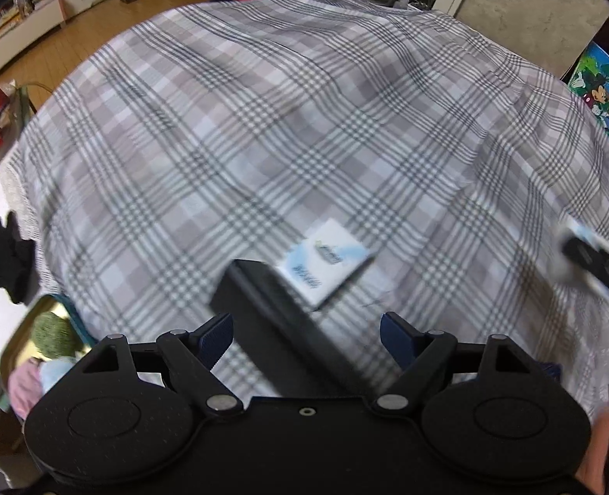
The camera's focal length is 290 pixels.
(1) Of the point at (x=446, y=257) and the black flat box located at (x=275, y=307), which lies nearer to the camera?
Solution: the black flat box located at (x=275, y=307)
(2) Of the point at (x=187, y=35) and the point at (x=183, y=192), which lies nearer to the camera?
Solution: the point at (x=183, y=192)
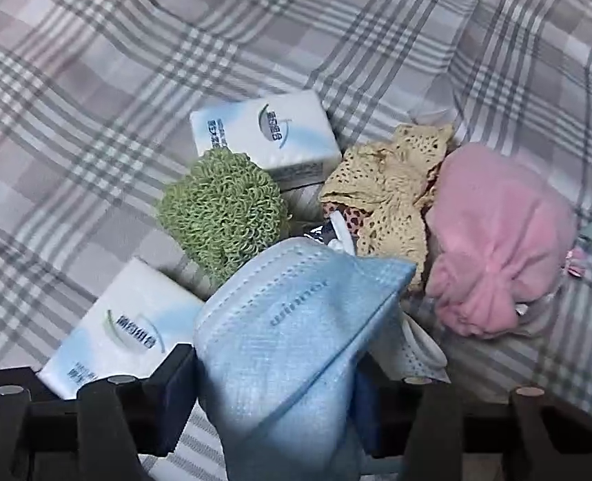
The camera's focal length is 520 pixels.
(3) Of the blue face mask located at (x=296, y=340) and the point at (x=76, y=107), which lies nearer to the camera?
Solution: the blue face mask located at (x=296, y=340)
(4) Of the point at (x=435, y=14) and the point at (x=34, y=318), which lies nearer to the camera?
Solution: the point at (x=34, y=318)
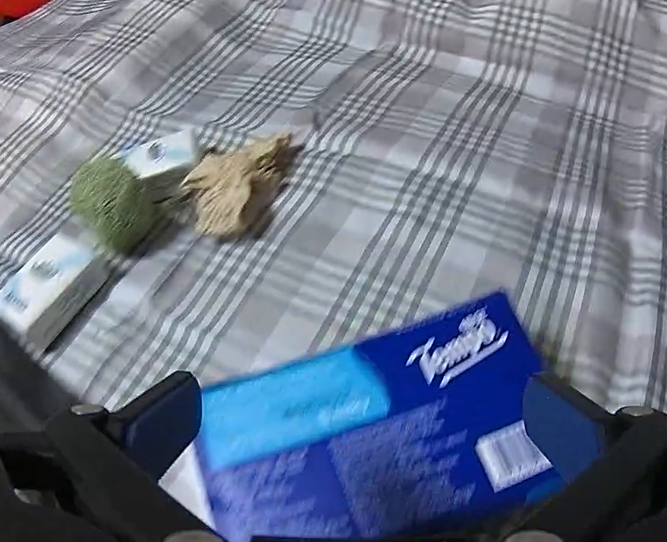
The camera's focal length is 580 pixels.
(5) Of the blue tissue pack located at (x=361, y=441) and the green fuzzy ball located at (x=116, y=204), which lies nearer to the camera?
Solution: the blue tissue pack
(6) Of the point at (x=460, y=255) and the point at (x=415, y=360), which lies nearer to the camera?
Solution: the point at (x=415, y=360)
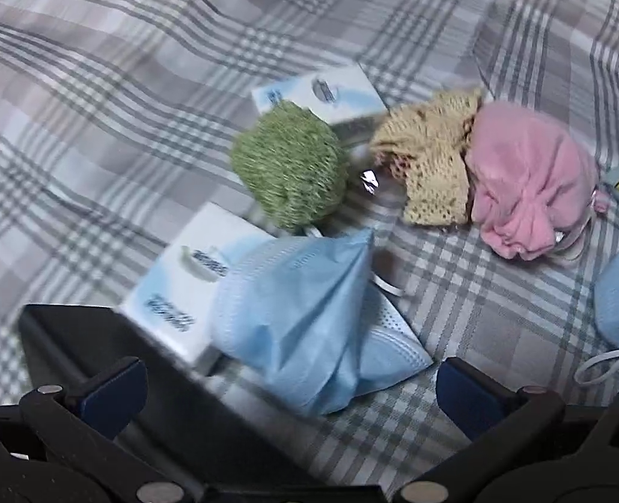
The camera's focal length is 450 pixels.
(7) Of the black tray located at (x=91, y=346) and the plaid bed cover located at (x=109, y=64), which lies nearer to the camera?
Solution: the black tray
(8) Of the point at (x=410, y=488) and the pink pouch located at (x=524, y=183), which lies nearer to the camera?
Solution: the point at (x=410, y=488)
